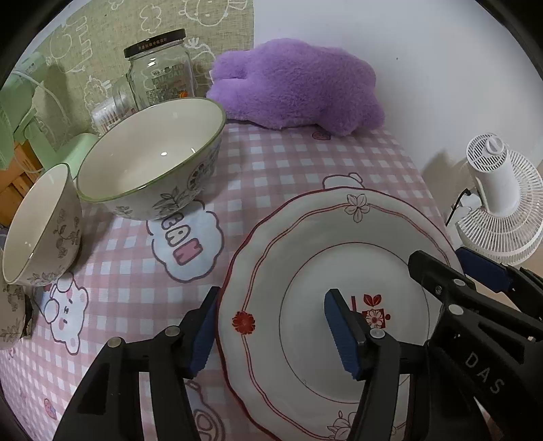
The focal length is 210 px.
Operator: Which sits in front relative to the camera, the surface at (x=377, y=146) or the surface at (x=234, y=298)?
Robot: surface at (x=234, y=298)
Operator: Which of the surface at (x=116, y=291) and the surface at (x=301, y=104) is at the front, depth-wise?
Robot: surface at (x=116, y=291)
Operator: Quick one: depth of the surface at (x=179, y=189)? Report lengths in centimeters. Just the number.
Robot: 11.5
